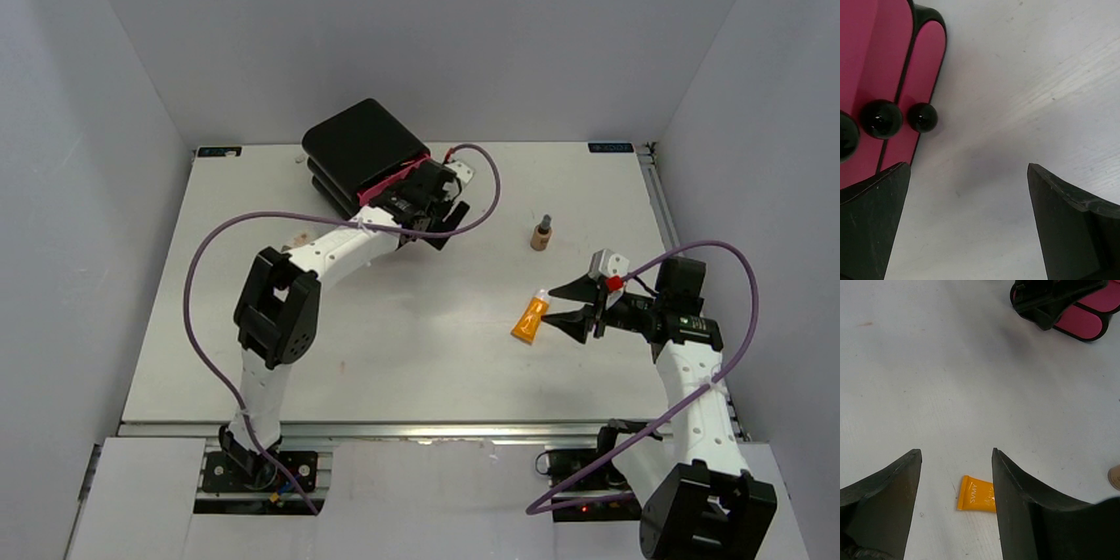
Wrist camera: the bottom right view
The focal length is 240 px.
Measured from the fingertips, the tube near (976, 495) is 6.5 inches away.
